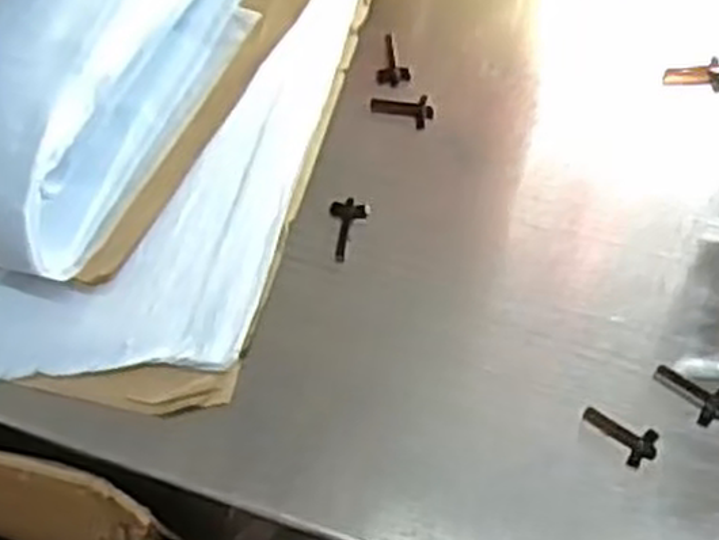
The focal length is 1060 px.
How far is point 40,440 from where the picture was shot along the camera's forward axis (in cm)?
41.3

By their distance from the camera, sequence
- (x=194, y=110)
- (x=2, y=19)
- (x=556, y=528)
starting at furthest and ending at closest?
(x=194, y=110)
(x=2, y=19)
(x=556, y=528)

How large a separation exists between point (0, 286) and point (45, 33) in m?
0.102

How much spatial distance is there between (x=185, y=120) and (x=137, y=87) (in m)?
0.026

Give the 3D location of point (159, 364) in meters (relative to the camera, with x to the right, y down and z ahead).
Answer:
(-0.078, 0.037, 0.412)

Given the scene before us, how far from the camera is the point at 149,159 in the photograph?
0.454m

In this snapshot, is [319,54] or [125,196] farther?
[319,54]

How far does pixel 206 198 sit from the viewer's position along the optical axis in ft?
1.483

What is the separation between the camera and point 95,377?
413 mm

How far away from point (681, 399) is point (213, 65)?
0.824ft

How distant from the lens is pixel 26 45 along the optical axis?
41.7cm

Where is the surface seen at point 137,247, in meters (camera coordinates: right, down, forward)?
(-0.091, -0.009, 0.434)

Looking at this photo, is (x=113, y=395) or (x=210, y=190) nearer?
(x=113, y=395)

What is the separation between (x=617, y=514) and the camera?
38.0 cm

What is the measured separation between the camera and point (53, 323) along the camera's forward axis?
421mm

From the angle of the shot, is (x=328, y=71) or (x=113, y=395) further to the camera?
(x=328, y=71)

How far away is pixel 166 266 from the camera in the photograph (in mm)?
434

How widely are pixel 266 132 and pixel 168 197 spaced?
0.054 m

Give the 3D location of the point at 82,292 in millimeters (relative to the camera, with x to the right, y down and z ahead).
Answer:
(-112, 9, 425)

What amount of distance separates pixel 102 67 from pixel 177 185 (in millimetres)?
58

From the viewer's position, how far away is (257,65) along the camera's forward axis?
48.2 centimetres

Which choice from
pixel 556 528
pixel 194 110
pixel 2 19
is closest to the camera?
pixel 556 528

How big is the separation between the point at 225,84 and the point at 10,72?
0.329 feet
